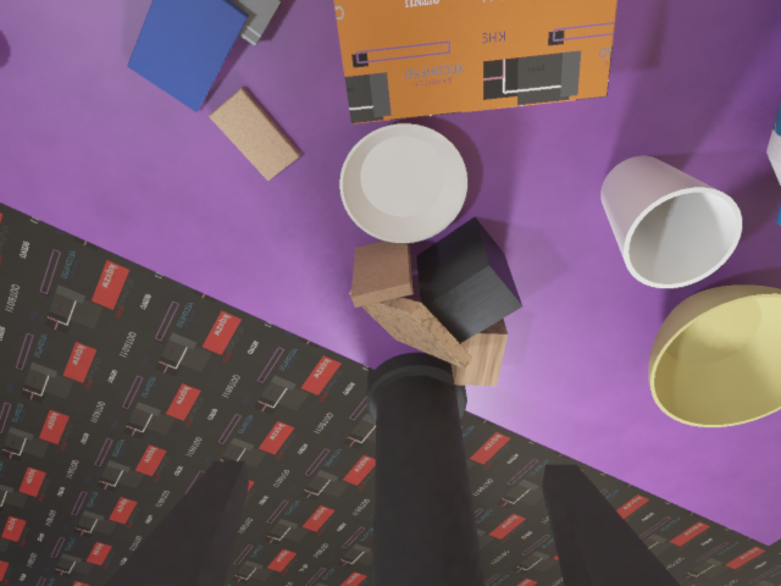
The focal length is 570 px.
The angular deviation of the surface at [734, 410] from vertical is 18 degrees.
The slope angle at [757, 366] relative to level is 56 degrees.
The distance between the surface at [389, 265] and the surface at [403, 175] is 6.4 cm.
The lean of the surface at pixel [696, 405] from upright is 24 degrees.
